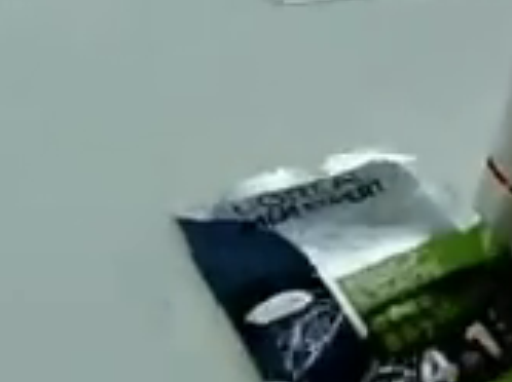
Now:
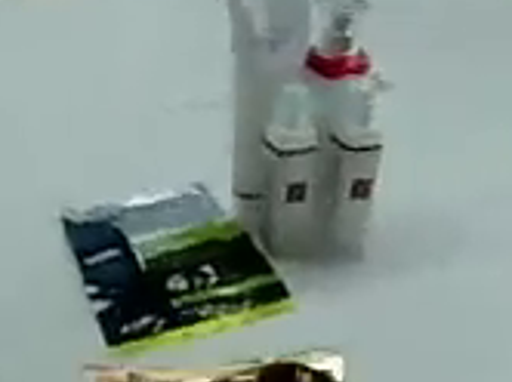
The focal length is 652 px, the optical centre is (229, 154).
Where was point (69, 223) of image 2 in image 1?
[190, 227]
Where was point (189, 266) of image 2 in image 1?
[448, 329]
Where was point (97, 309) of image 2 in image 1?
out of view
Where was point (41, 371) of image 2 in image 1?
out of view
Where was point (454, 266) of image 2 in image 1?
out of view
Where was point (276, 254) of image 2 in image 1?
out of view
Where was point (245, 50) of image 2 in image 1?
out of view
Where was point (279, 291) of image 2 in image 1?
out of view
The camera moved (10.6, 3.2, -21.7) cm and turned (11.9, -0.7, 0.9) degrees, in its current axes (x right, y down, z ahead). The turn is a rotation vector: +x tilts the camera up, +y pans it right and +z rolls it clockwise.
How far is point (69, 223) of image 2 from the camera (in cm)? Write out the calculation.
Same point in image 1: (190, 227)
Lens distortion: small
Without the rotation = (190, 227) rotated by (-11.9, 0.7, -0.9) degrees = (199, 370)
Parallax in y = 370 - 223 = 147 px
Pixels from centre = 370 - 154 = 216 px
Depth = (focal length * move down - pixels from centre * move ahead) / parallax = (652 * 3.2 - 216 * (-21.7)) / 147 = (2086.4 - (-4687.2)) / 147 = 6773.6 / 147 = 46.1 cm
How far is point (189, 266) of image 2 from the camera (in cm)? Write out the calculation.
Same point in image 1: (448, 329)
Lens distortion: too large to triangulate
Depth: about 41.7 cm
